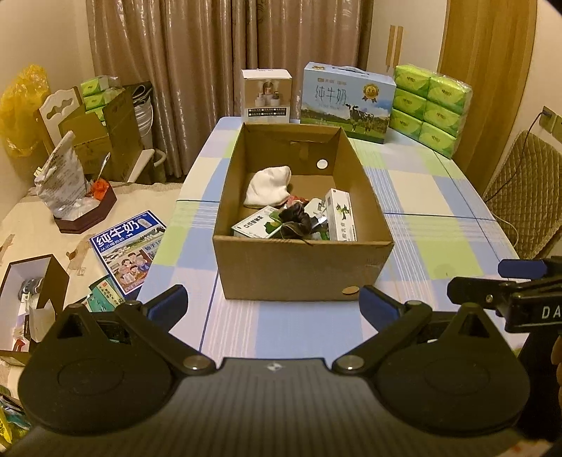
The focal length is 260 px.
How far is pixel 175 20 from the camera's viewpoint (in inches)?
43.23

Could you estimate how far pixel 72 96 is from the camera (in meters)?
1.011

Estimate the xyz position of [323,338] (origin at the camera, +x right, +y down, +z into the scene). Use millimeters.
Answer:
(65, 156, 329)

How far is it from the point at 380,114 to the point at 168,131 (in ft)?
4.519

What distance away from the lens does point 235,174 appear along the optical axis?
44.0 cm

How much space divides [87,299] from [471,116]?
147.4 centimetres

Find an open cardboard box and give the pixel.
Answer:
(302,271)

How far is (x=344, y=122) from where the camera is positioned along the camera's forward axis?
29.05 inches

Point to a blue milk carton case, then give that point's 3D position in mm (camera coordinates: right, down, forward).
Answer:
(346, 102), at (208, -353, 694)

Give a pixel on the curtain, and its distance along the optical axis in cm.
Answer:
[211,53], 130.0 cm

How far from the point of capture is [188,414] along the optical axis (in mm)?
41

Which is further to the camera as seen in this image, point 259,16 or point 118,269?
point 259,16

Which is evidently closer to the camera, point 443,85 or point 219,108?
point 443,85

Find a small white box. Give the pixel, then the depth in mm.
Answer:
(266,95), 657 mm

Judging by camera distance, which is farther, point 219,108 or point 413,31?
point 219,108

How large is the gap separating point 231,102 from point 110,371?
172.4 cm

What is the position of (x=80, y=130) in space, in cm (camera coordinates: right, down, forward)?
(-85.0, -39.9, 85.3)

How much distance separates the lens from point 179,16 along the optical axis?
1093 mm

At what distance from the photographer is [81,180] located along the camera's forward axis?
0.890 meters

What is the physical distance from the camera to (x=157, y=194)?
96.0 centimetres

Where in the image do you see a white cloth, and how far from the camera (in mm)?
(269, 186), 515 mm

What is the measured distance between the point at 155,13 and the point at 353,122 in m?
1.344
